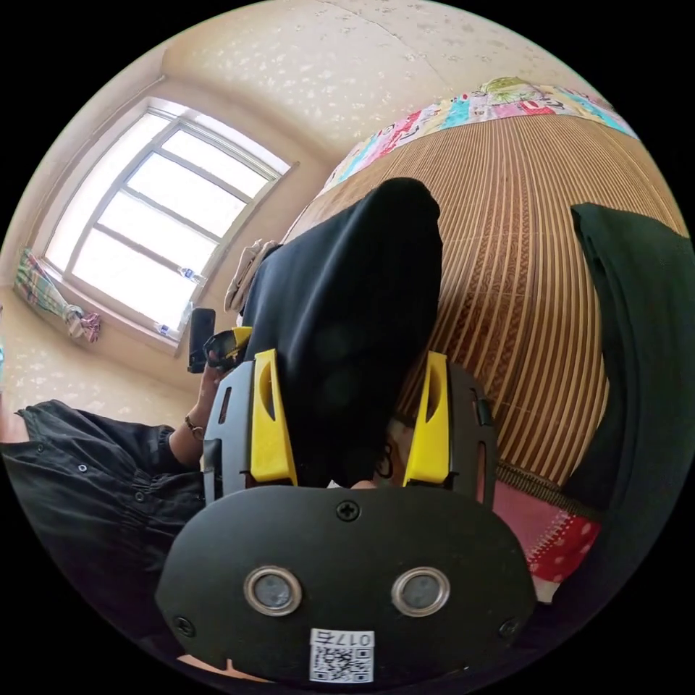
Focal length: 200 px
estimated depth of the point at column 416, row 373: 179 mm
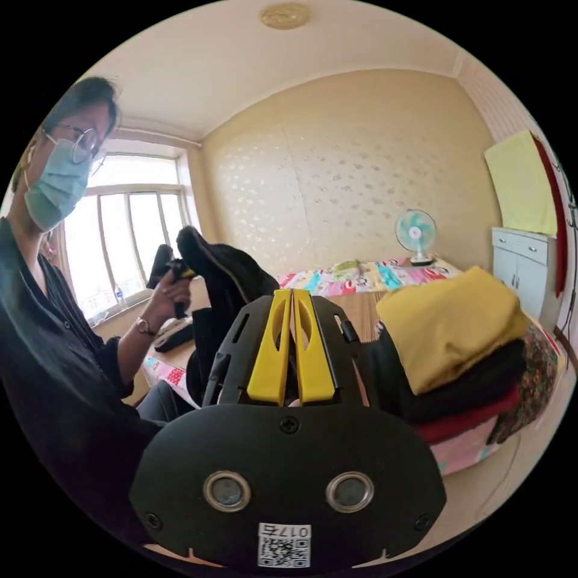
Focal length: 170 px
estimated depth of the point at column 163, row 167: 1778 mm
